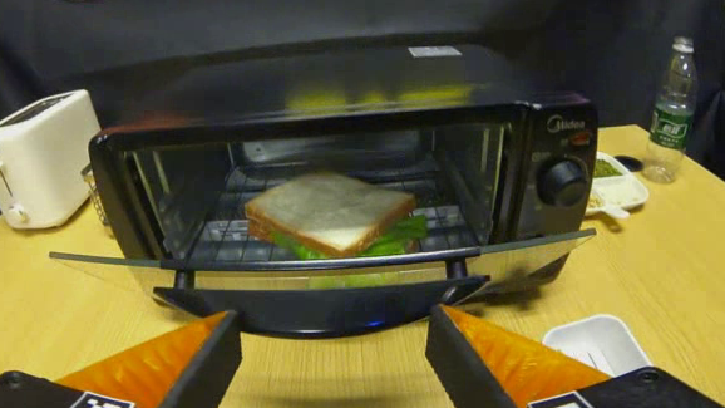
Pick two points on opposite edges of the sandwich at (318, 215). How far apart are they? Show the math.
Physical size ≈ 13.0 cm
Edge pixels: (247, 219), (412, 210)
Size in pixels = √((412 − 247)² + (219 − 210)²) = 165 px
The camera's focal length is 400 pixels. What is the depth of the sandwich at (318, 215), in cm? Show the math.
Depth = focal length × physical size ÷ size in pixels = 400 × 13.0 ÷ 165 = 31.5 cm
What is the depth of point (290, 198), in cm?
31.7
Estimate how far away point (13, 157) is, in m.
0.351
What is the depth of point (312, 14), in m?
0.563
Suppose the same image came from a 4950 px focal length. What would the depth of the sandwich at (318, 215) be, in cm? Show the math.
Depth = focal length × physical size ÷ size in pixels = 4950 × 13.0 ÷ 165 = 390.0 cm
